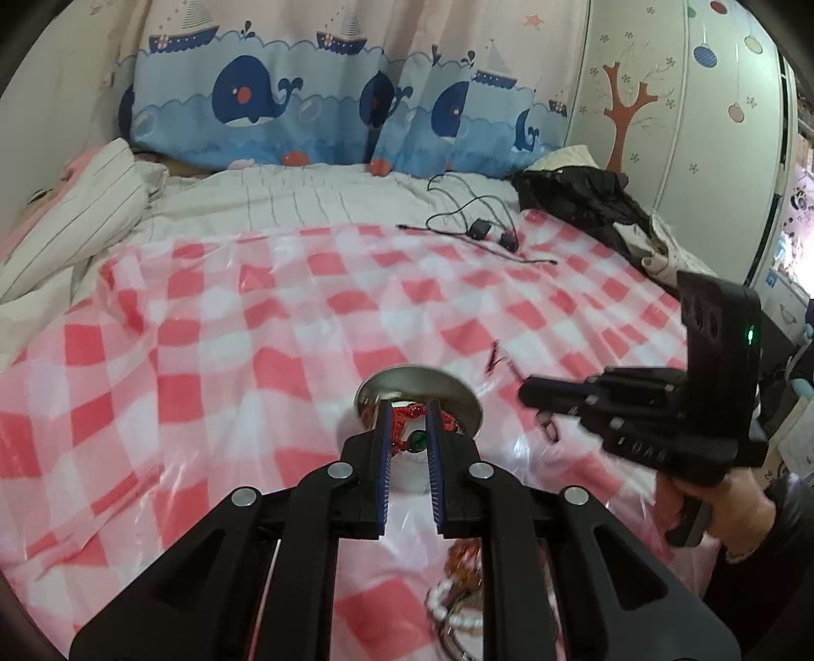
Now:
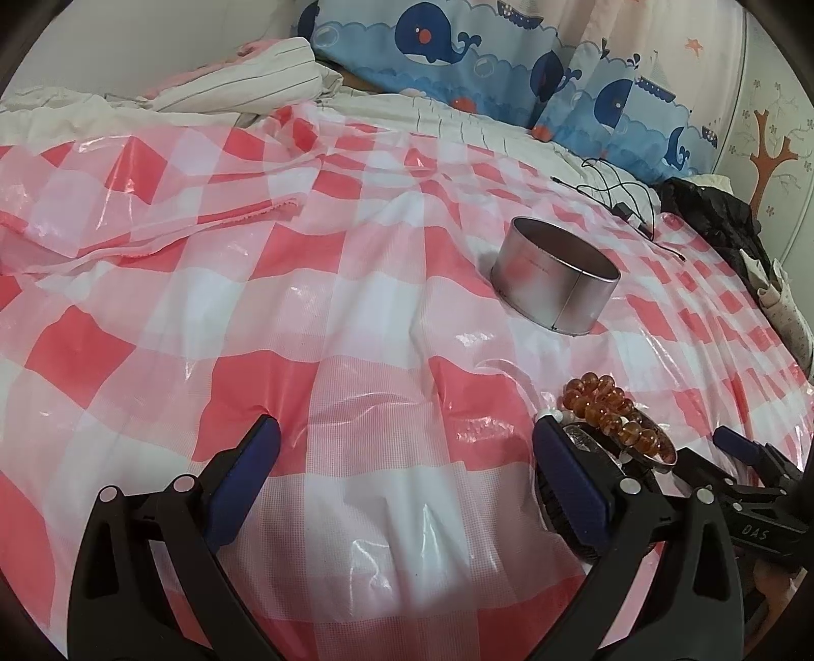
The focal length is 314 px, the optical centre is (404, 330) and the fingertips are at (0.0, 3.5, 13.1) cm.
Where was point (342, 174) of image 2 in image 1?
[178, 370]
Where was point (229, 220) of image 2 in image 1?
[115, 505]
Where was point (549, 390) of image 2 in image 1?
[434, 563]
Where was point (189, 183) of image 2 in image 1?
[59, 440]
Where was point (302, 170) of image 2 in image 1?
[142, 403]
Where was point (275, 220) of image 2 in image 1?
[148, 491]
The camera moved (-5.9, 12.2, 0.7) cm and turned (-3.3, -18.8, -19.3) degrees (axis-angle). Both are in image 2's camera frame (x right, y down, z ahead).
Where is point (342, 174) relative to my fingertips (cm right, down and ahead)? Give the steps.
In image 1: (178, 370)
Lens distortion: too large to triangulate
Depth by eye ≈ 27.8 cm
Right of the camera ≈ -6.2 cm
Down from the camera ≈ -15.5 cm
From the fingertips = (right, down, depth) - fingertips = (-6.2, -15.5, 27.8) - (0.0, 3.5, 13.1) = (-6.2, -19.0, 14.7) cm
Between the fingers? no
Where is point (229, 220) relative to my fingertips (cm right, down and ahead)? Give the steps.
In image 1: (115, 505)
Lens distortion: too large to triangulate
Depth by eye ≈ 18.0 cm
Right of the camera ≈ -11.9 cm
Down from the camera ≈ -7.5 cm
From the fingertips = (right, down, depth) - fingertips = (-11.9, -7.5, 18.0) - (0.0, 3.5, 13.1) = (-11.9, -11.0, 4.9) cm
Between the fingers? no
